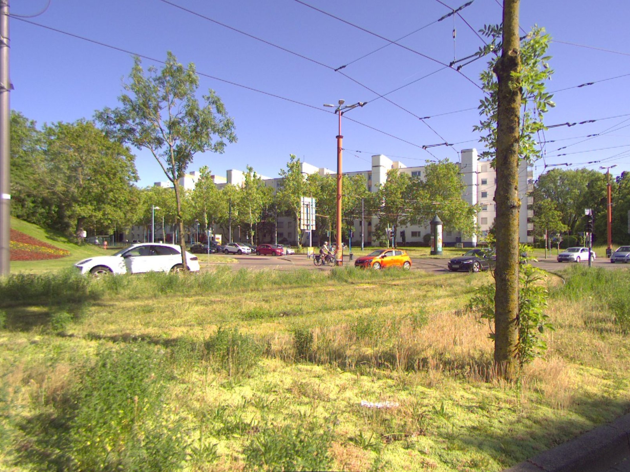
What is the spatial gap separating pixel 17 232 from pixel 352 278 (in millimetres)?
30740

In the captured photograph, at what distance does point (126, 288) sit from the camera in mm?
9654

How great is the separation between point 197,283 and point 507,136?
9.29m

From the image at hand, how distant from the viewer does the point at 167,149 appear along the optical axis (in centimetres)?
1396

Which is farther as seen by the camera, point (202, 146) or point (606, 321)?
point (202, 146)

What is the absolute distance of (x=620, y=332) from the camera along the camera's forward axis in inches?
224

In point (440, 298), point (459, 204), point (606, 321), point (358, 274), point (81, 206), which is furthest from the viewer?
point (459, 204)

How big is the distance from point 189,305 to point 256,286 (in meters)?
3.71

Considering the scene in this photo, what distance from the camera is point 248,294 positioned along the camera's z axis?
8910mm

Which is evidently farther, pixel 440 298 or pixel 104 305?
pixel 440 298

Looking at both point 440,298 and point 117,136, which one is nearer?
point 440,298

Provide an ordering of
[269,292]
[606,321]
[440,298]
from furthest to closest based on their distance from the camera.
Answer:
[269,292] → [440,298] → [606,321]

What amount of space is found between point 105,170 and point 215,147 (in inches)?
1118

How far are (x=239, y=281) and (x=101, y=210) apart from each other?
28241 millimetres

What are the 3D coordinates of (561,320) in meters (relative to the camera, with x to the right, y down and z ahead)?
(4.13, 1.36, 6.48)

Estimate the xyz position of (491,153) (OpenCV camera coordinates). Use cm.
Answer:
(174, -78, 382)

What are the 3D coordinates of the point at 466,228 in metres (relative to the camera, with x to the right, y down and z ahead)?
(27.17, -1.24, 69.31)

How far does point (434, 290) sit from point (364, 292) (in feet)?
7.33

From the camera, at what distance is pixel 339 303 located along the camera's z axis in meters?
8.35

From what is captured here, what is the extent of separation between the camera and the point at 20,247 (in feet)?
90.4

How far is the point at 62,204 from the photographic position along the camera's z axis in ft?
133

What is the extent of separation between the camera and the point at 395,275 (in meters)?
16.6

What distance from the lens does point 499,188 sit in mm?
3619
